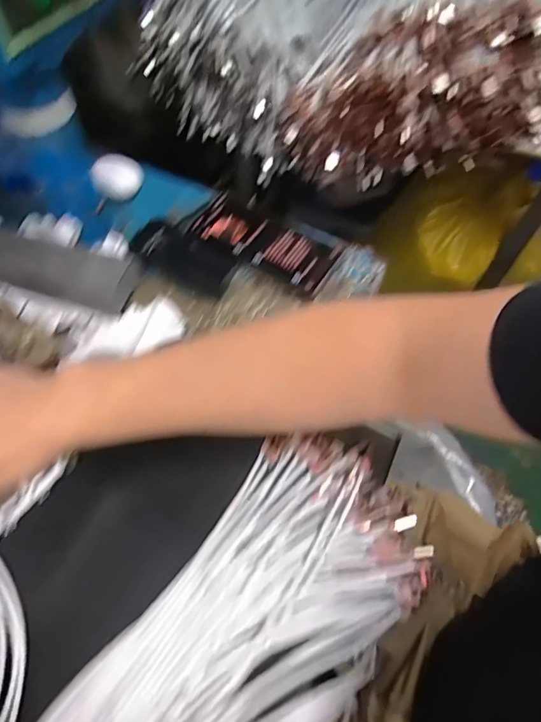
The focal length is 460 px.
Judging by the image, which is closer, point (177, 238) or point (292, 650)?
point (292, 650)

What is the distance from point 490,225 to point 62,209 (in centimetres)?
89.5

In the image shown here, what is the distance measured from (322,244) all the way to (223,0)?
1.359ft

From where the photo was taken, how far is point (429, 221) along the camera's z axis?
98.8cm

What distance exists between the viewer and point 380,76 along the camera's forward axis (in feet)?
1.810

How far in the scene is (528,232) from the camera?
1.025 m

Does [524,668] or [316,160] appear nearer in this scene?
[524,668]

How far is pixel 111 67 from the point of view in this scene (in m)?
1.384

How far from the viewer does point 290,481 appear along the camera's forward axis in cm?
37.3

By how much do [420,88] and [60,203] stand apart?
1.511 ft

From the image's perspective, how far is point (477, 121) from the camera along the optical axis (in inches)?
23.76

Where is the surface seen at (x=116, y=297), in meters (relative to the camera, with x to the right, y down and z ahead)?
(-0.139, -0.057, 0.417)

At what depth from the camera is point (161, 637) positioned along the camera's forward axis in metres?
0.317

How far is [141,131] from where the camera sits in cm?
161.7

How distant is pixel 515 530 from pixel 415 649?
6.12 inches

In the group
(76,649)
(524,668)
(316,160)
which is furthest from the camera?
(316,160)

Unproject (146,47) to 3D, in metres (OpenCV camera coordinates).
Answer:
(-0.180, -0.455, 0.669)

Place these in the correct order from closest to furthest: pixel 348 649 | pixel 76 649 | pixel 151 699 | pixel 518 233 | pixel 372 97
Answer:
pixel 151 699 < pixel 348 649 < pixel 76 649 < pixel 372 97 < pixel 518 233

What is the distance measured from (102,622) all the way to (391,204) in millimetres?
1296

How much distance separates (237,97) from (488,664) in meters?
0.768

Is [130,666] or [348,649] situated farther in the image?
[348,649]

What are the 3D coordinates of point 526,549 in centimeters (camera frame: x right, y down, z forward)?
(25.6, 18.8, 46.1)

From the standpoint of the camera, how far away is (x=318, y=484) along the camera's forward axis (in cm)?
36.9
